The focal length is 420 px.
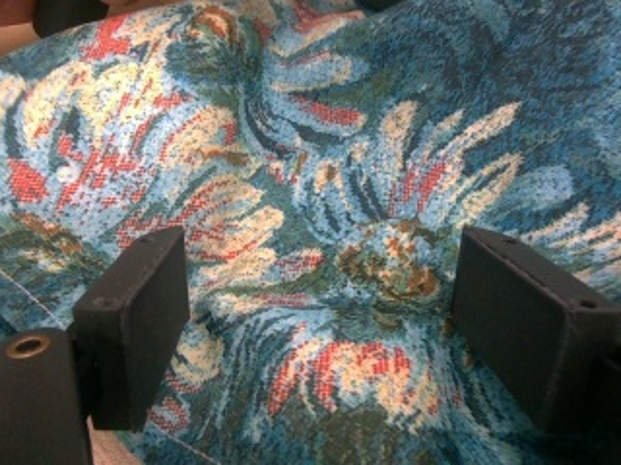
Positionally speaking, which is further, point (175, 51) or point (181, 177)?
point (175, 51)

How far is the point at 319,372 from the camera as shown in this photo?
0.104 m

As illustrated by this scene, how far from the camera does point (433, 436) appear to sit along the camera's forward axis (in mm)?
81

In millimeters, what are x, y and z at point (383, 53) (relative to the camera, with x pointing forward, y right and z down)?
(156, 26, -66)

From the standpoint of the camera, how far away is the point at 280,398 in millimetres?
102

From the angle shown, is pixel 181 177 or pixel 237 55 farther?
pixel 237 55

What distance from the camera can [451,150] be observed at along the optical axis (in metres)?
0.140

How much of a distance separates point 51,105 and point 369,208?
0.125 metres

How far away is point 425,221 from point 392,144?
0.037 metres

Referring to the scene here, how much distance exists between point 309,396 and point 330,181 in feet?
0.220

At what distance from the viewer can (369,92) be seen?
0.152 meters

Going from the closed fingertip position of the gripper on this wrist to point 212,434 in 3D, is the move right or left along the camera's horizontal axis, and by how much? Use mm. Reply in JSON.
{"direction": "left", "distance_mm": 27}

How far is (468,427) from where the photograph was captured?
3.19 inches

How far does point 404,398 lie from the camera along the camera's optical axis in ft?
0.276

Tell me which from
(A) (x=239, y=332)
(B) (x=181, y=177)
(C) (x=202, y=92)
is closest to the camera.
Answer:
(A) (x=239, y=332)

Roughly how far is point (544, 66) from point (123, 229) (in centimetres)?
14.6

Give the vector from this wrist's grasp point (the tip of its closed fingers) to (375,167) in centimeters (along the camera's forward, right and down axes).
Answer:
(2.9, 2.0, -2.8)

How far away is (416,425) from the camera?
0.082 meters

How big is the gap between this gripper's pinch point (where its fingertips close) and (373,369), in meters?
0.035

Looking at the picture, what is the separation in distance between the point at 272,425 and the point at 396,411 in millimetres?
33

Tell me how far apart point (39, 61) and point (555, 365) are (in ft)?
0.646

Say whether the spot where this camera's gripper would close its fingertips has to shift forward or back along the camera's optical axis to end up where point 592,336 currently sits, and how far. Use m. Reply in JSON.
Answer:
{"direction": "back", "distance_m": 0.044}

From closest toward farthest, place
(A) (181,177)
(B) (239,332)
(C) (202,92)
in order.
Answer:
(B) (239,332)
(A) (181,177)
(C) (202,92)

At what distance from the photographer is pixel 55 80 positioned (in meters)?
0.158

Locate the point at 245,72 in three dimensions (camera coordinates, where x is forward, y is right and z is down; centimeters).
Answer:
(16.9, -2.6, -6.5)

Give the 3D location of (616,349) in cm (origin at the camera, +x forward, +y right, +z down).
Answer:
(6.9, 4.8, 1.9)
